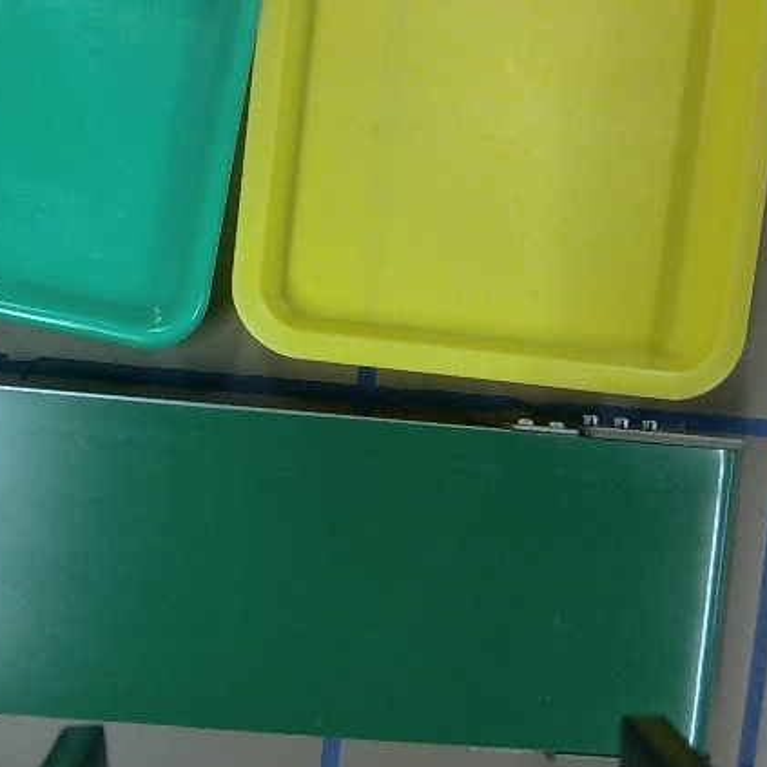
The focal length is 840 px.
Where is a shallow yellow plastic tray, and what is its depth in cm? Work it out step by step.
Pixel: (499, 189)
Opposite edges: (247, 151), (761, 203)
Size in the image = sqrt((761 - 247)^2 + (203 - 151)^2) = 517 px
Real size ≈ 25.9 cm
Distance = focal length * real size / size in the image = 840 * 25.9 / 517 = 42.1 cm
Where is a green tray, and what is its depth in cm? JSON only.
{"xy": [20, 162], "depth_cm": 43.0}
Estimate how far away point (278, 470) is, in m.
0.38
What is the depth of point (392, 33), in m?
0.43
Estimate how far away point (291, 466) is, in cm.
38.3
